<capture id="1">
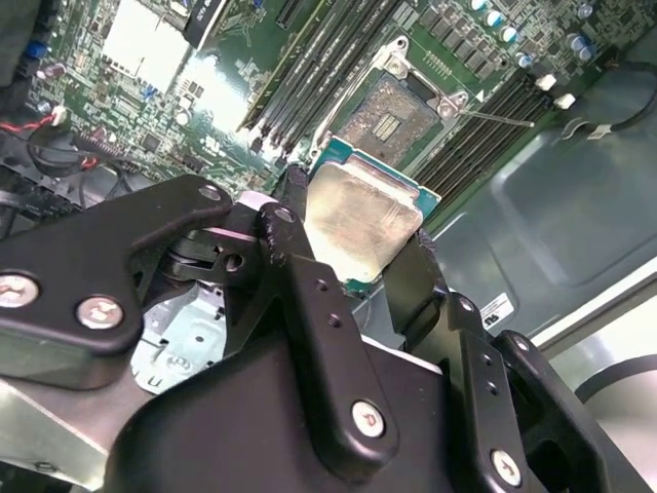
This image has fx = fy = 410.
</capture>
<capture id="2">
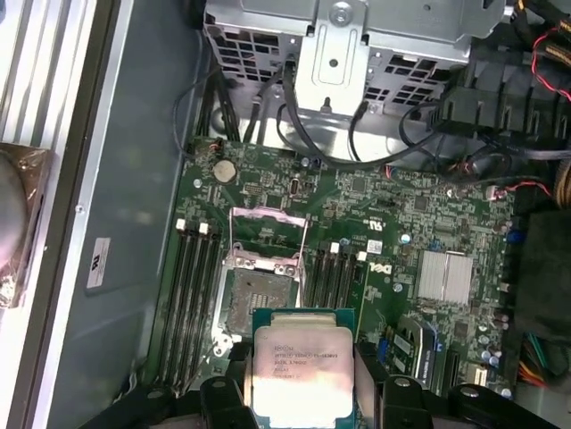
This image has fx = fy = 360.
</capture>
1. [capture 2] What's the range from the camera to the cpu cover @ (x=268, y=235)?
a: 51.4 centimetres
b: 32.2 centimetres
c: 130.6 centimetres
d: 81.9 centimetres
b
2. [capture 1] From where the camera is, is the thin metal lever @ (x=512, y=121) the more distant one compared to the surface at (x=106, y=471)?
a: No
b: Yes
b
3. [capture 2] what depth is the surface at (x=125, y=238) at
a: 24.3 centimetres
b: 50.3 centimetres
a
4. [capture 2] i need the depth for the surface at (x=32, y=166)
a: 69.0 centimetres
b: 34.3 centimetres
b
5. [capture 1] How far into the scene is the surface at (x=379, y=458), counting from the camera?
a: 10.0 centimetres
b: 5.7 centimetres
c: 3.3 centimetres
b
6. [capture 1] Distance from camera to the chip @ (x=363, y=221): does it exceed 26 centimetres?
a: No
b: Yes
a
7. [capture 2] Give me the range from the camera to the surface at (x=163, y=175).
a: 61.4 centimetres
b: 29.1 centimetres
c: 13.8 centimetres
b
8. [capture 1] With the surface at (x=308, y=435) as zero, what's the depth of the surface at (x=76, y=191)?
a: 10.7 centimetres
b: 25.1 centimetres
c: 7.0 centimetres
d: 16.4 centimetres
b
